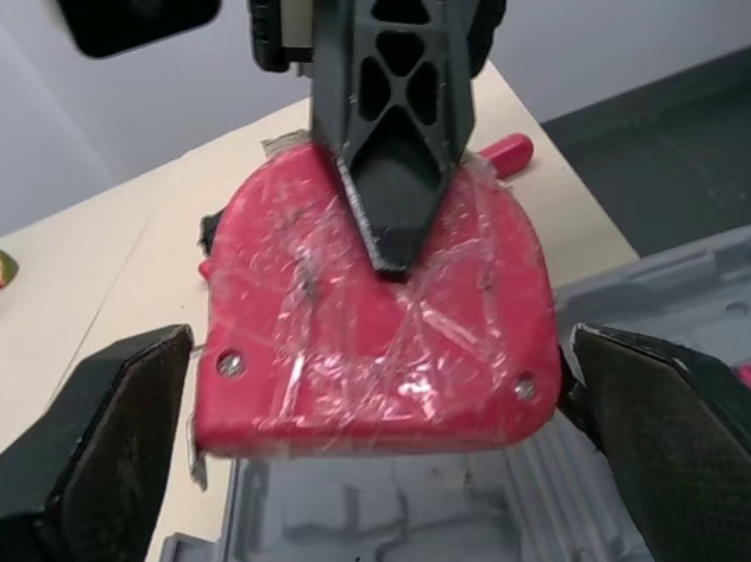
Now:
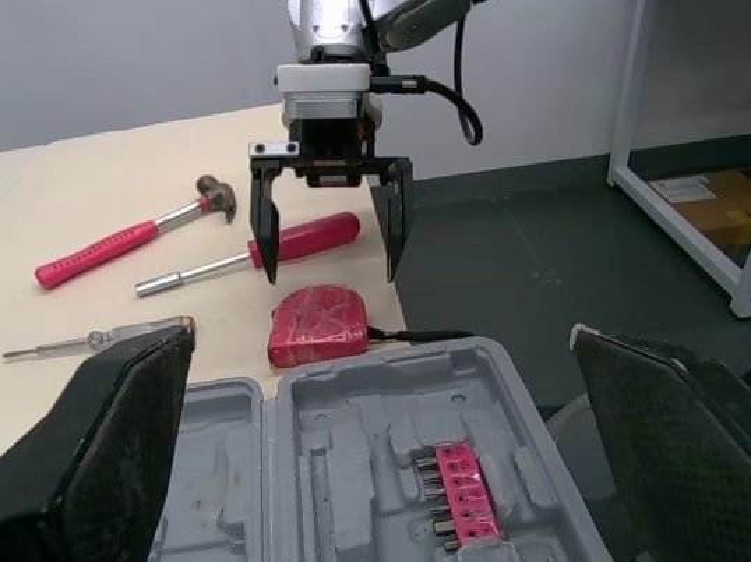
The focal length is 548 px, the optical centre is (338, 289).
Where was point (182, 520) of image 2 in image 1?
[422, 493]
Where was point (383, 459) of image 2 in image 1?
hidden
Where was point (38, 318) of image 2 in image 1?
hidden
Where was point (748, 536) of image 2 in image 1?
on the gripper
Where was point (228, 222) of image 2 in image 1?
hidden
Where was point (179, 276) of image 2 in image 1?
hidden
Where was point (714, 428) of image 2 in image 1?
on the gripper
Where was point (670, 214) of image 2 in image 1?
out of view
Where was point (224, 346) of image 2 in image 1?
hidden
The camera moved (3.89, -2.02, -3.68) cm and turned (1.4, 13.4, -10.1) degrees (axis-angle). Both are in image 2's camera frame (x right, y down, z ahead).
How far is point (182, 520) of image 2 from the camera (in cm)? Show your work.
In image 1: (422, 493)
Lens distortion: small
Corrected for the turn = (422, 493) rotated by (-1.4, -13.4, 10.1) degrees = (255, 509)
Disparity in x = 255 - 182 = 73 px
Pixels from centre = 255 - 338 = -83 px
Depth = (focal length · move right - pixels from centre · move ahead) / disparity = (548 · 3.89 - (-83) · (-3.68)) / 73 = (2131.72 - 305.44) / 73 = 1826.28 / 73 = 25.0 cm
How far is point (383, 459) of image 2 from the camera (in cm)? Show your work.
In image 1: hidden, so can't triangulate
Estimated depth ≈ 25.2 cm
